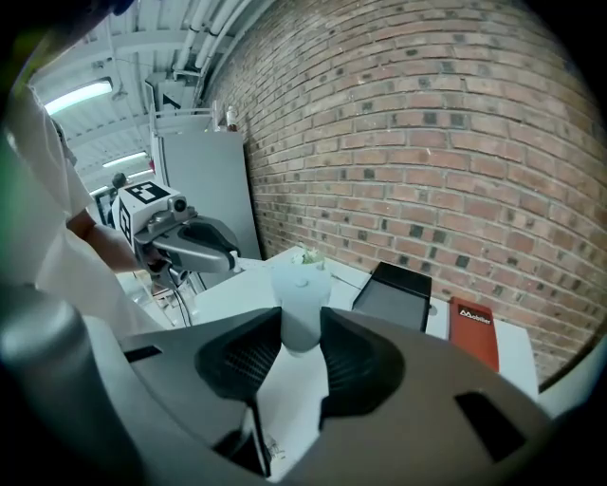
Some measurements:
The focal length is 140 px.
- How far is the point at (328, 188) from where the picture was taken?
A. 592 millimetres B. 411 millimetres
- A
- Would you say the case at (300, 302) or the point at (368, 228) is farther from the camera?
A. the case at (300, 302) B. the point at (368, 228)
- B
- The point at (283, 253) vs the point at (321, 343): how much deeper into the scene is the first?
A. 705 millimetres B. 152 millimetres C. 327 millimetres D. 71 millimetres
- A
- How much more distant than the point at (319, 234) is the point at (242, 229)?
A. 175 millimetres B. 261 millimetres
- B
- How far is the point at (233, 214) from me, looking through this camera?
A. 1614 millimetres B. 908 millimetres
- B
- In three-dimensional space, how far apart are the point at (328, 188) and the point at (319, 234)?
A. 59 millimetres B. 237 millimetres C. 475 millimetres D. 118 millimetres
- B
- Kindly provide the distance between the point at (233, 214) and the case at (300, 302).
A. 1908 millimetres B. 481 millimetres C. 958 millimetres
- C
